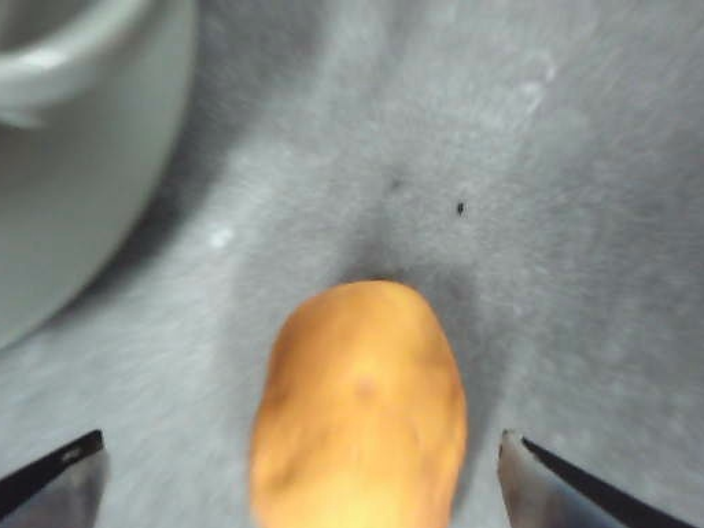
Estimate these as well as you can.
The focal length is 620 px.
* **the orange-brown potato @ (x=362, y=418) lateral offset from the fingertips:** 0.6 in to the right.
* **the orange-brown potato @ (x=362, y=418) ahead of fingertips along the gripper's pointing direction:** 0.5 in.
